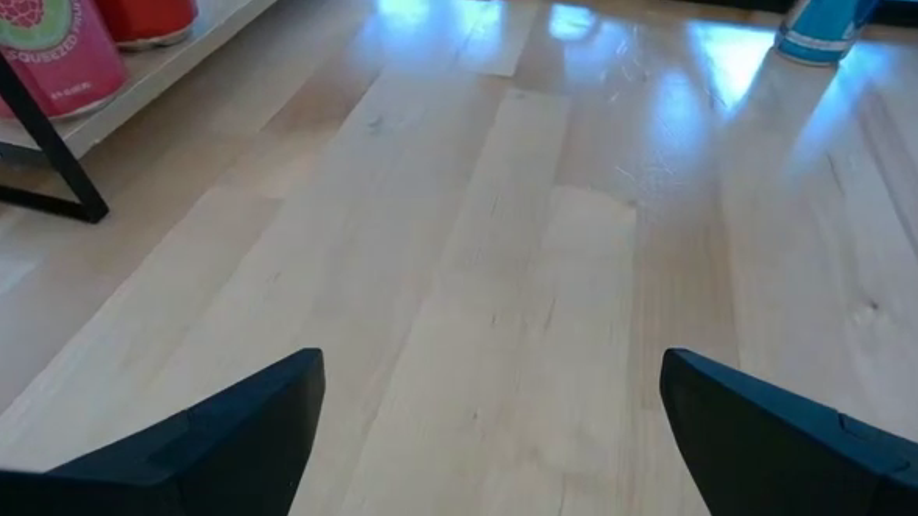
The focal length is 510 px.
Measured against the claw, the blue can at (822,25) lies right.
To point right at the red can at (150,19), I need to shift 6.7 inches left and 3.8 inches up.
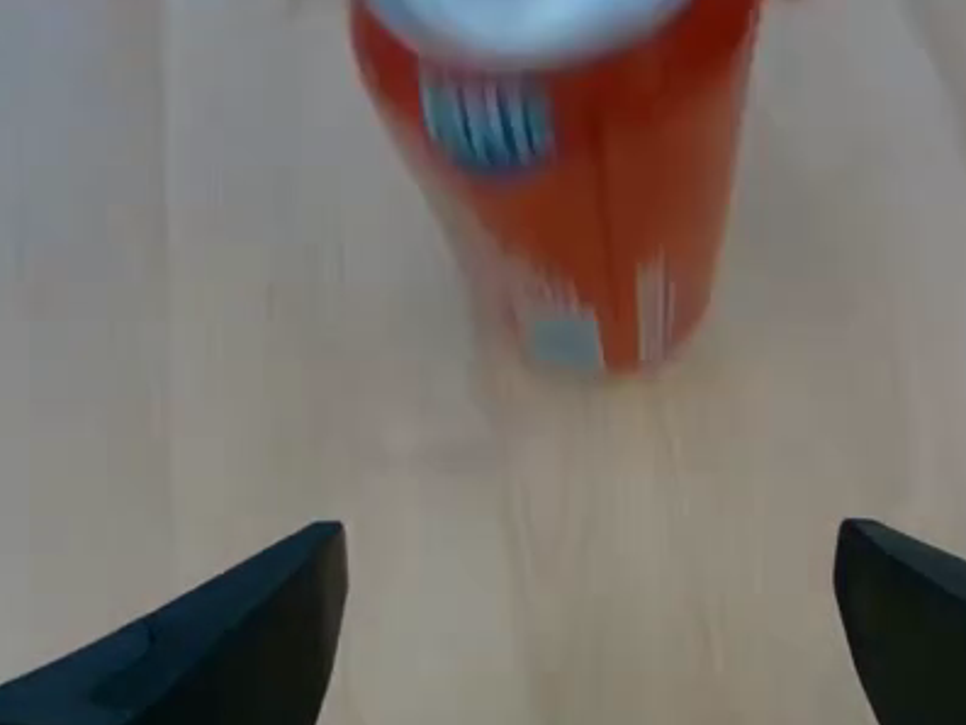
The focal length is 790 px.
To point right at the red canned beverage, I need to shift 0.1 inches left and 2.4 inches up.
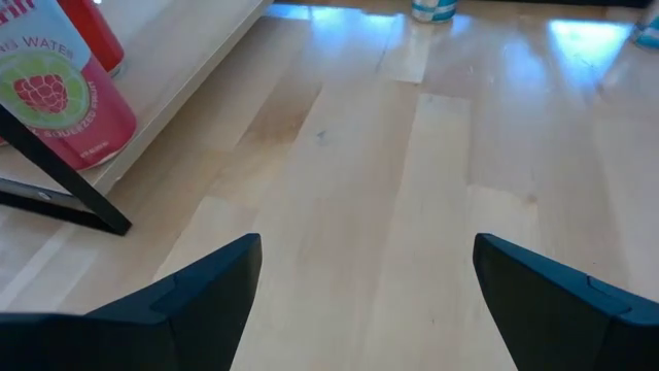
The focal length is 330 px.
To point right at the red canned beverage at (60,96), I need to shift 6.0 inches left and 1.7 inches up.
